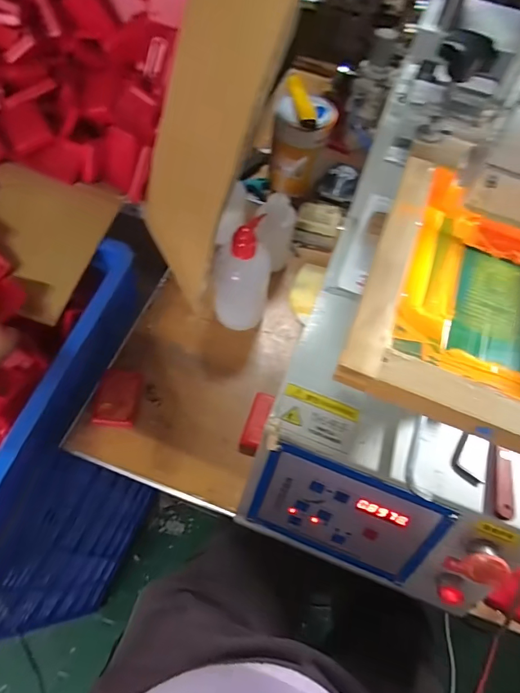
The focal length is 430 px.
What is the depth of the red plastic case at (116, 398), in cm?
58.5
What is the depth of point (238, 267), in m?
0.567
